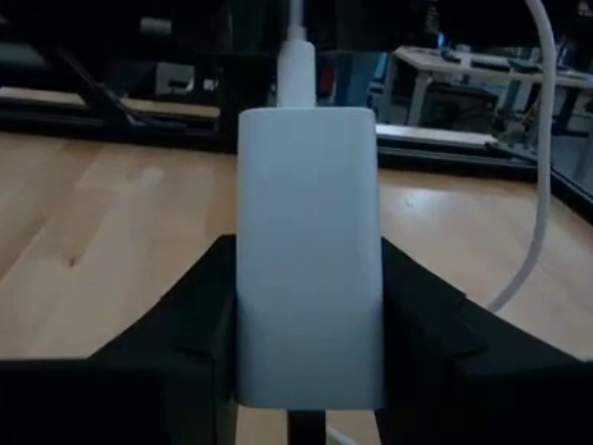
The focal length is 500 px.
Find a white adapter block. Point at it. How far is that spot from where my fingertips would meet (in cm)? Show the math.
Where the fingertips would meet: pixel (299, 257), depth ~ 10.9 cm
White adapter block: pixel (311, 274), depth ~ 8.0 cm
Forward = object depth - fingertip depth = 8.0 - 10.9 = -2.9 cm
Right of the fingertips ~ -0.1 cm
Down from the fingertips ~ -0.2 cm
Straight-line distance = sqrt(forward**2 + right**2 + down**2) = sqrt((-2.9)**2 + (-0.1)**2 + (-0.2)**2) = 2.9 cm
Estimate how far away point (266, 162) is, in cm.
8.5
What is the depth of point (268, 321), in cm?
7.9
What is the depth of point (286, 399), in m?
0.077
